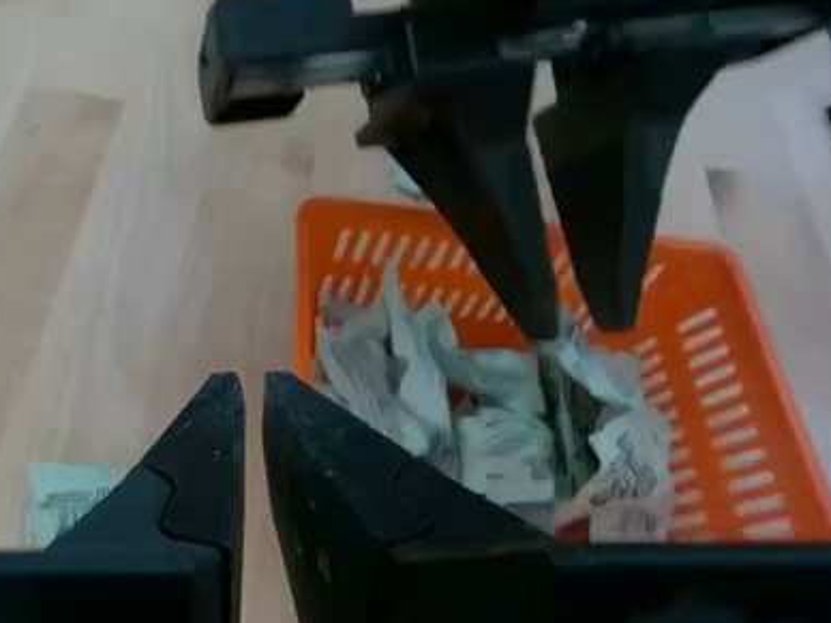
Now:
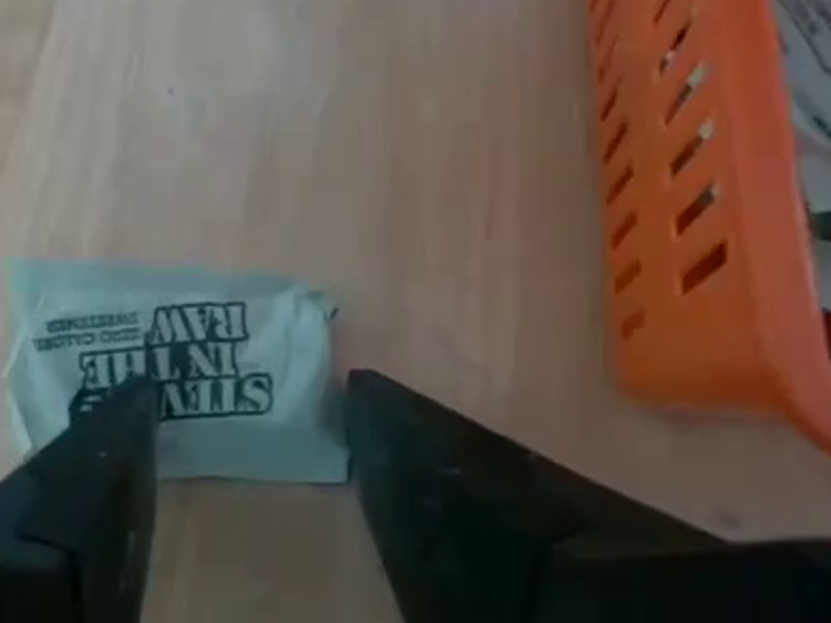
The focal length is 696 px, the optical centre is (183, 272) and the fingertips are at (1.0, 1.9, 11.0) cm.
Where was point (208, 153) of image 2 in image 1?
[122, 408]
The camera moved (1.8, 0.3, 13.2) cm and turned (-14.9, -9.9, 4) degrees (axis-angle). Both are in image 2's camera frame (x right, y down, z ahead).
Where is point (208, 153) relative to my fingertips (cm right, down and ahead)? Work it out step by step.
In image 1: (122, 408)
Lens distortion: small
Corrected for the turn = (122, 408) rotated by (14.9, 9.9, -4) degrees = (246, 225)
Parallax in y = 225 − 153 = 72 px
Pixels from centre = 225 − 272 = -47 px
Depth = (focal length × move down − pixels from centre × move ahead) ÷ parallax = (696 × 0.3 − (-47) × 13.2) ÷ 72 = (208.8 − (-620.4)) ÷ 72 = 829.2 ÷ 72 = 11.5 cm
Right of the camera = (x − centre x) × depth ÷ focal length = (208 − 183) × 11.5 ÷ 696 = 0.4 cm
Down from the camera = (y − centre y) × depth ÷ focal length = (153 − 272) × 11.5 ÷ 696 = -2.0 cm
From the fingertips = (right, down, depth) − fingertips = (0.4, -2.0, 11.5) − (1.0, 1.9, 11.0) = (-0.6, -3.9, 0.5) cm
Is that point where the fingertips would close? no
